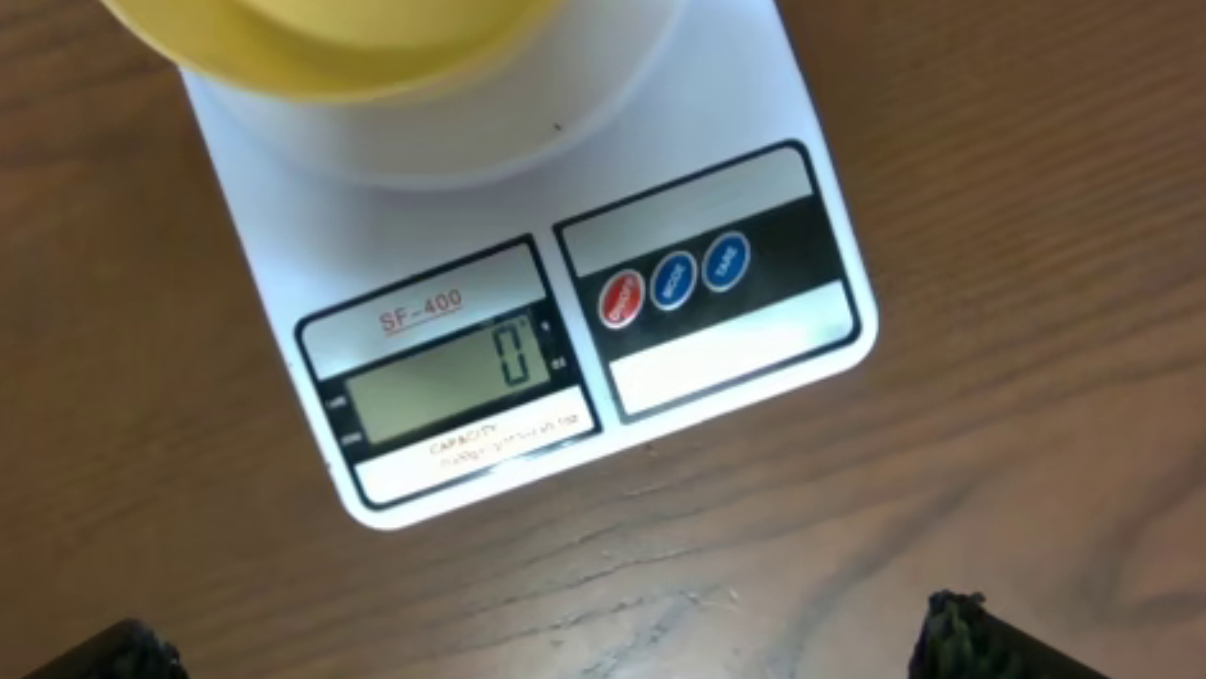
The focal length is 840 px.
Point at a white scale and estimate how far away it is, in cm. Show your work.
Pixel: (551, 244)
Edges: (268, 308), (812, 112)
Size in the image = sqrt((812 - 268)^2 + (308 - 112)^2) = 578 px
Actual size ≈ 15.1 cm
Distance from the camera = focal length * actual size / size in the image = 840 * 15.1 / 578 = 21.9 cm
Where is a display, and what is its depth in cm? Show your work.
Pixel: (421, 390)
Edges: (356, 413), (538, 346)
Size in the image = sqrt((538 - 356)^2 + (413 - 346)^2) = 194 px
Actual size ≈ 5.2 cm
Distance from the camera = focal length * actual size / size in the image = 840 * 5.2 / 194 = 22.5 cm
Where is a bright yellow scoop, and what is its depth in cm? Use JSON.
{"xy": [346, 6], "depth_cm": 19.9}
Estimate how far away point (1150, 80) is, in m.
0.228
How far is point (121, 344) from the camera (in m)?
0.244
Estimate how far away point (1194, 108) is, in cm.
22.7
